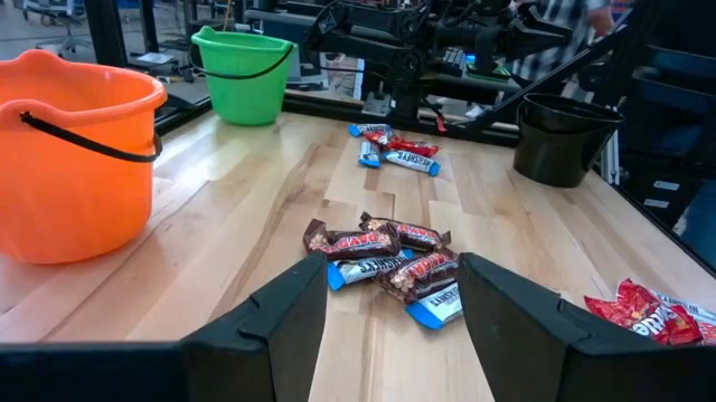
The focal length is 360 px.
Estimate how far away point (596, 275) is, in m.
0.373
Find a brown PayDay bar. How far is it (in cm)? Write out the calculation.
Location: (423, 275)
Endpoints: (411, 259), (427, 295)
Size in pixels = sqrt((427 - 411)^2 + (295 - 259)^2) = 39 px
Actual size: about 3.3 cm
Distance = focal length * actual size / size in pixels = 360 * 3.3 / 39 = 30.5 cm
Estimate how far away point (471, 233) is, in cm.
41.1
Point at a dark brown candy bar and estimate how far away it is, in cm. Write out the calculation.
Location: (374, 243)
Endpoints: (303, 237), (400, 247)
Size in pixels = sqrt((400 - 303)^2 + (247 - 237)^2) = 98 px
Actual size: about 9.2 cm
Distance = focal length * actual size / size in pixels = 360 * 9.2 / 98 = 33.8 cm
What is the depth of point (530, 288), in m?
0.080
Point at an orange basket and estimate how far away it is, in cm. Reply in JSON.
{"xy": [81, 145], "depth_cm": 22.8}
